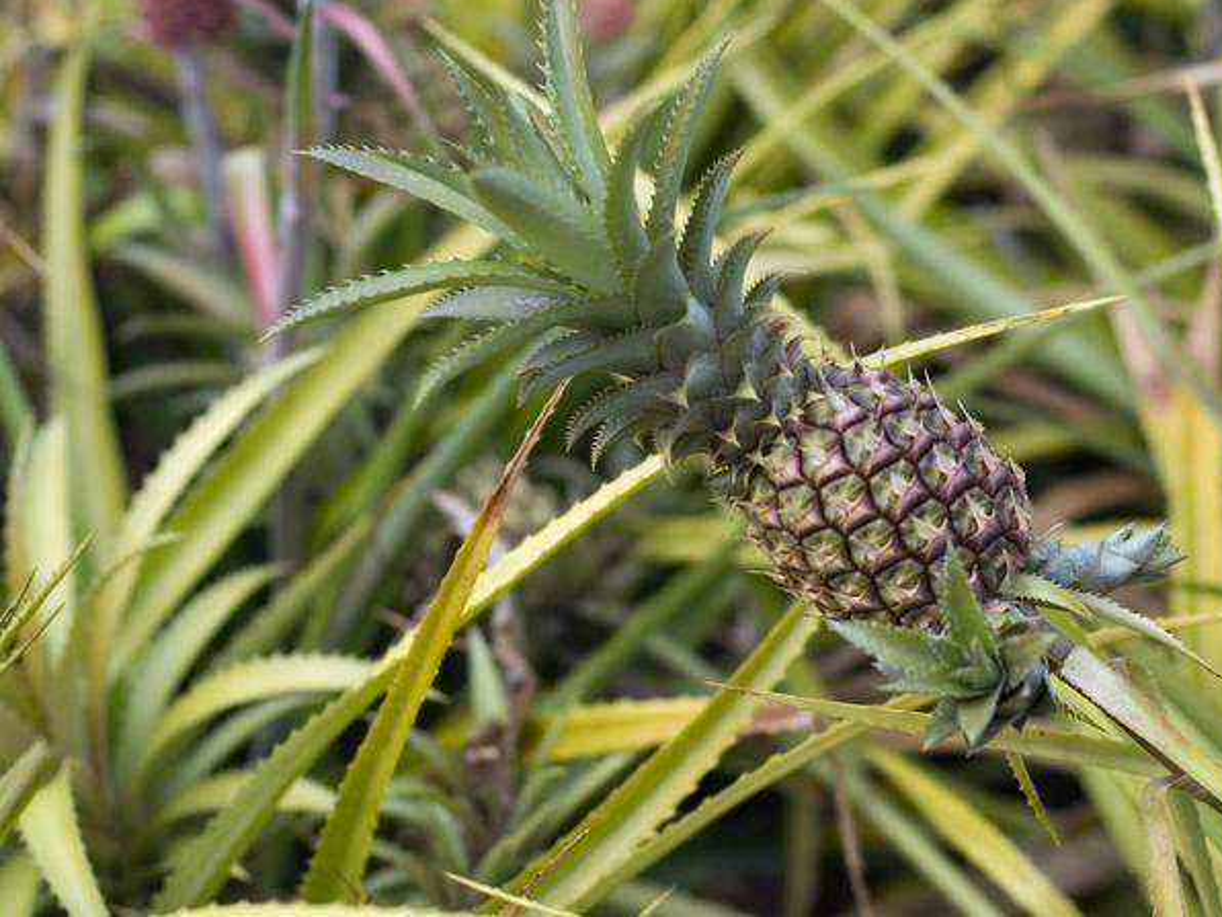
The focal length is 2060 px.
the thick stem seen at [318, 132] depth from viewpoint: 102 cm
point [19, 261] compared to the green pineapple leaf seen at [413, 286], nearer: The green pineapple leaf seen at [413, 286]
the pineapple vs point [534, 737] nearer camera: The pineapple
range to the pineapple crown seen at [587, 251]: 67 cm
